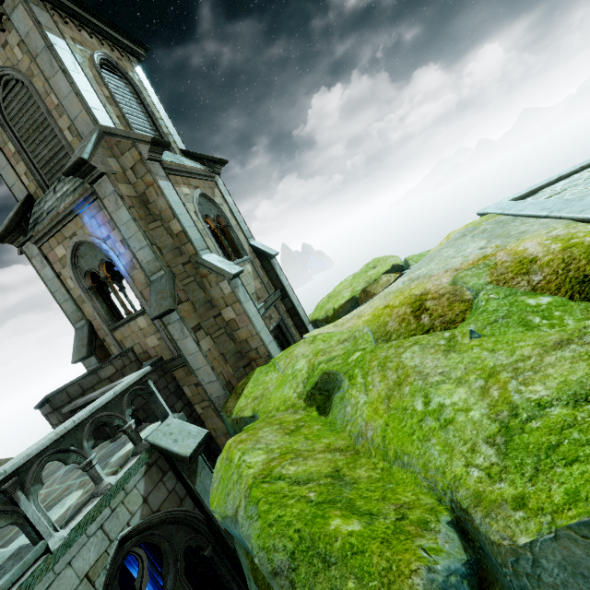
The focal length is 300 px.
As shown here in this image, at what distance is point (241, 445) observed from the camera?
4836 millimetres

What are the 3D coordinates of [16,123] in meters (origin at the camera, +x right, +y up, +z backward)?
(-9.67, 5.93, -10.23)

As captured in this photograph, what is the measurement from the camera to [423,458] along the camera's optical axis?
121 inches

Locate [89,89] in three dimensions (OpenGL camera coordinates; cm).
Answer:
(-674, 674, -970)

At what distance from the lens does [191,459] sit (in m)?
5.75

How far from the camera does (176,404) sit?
33.1 ft

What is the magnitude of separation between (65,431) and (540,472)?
20.1 ft

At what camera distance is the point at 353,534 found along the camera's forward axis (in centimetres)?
247

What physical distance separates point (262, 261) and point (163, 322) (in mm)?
5654

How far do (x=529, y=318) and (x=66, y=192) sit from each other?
12.5 metres

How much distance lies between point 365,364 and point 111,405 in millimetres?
4835

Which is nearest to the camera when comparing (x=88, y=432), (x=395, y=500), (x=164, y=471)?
(x=395, y=500)

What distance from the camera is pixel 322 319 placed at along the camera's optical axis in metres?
15.7

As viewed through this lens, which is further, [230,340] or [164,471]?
[230,340]

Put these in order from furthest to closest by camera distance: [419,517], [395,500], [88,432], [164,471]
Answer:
[164,471]
[88,432]
[395,500]
[419,517]

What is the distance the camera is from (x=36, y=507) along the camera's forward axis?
13.7 ft

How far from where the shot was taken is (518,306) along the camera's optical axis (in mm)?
4305

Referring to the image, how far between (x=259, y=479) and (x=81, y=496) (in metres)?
3.74

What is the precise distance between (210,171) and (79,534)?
12.5m

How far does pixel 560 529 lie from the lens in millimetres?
1978

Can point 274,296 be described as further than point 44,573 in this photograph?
Yes

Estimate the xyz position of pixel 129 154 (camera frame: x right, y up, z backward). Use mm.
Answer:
(-5254, 4464, -9367)

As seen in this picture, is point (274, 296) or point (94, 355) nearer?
point (94, 355)
